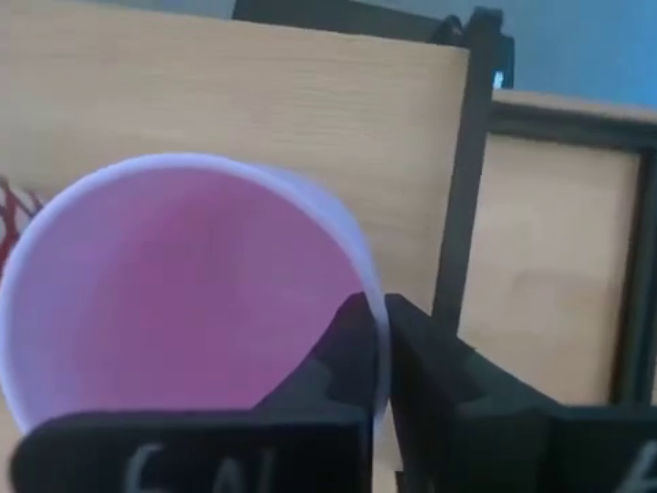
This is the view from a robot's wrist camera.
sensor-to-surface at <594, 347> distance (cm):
31.4
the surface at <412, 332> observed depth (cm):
8.4
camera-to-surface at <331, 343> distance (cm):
7.9
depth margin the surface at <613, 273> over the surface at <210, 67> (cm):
9.4
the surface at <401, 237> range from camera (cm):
20.9
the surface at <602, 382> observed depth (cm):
31.5
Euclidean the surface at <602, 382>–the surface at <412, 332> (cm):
30.4
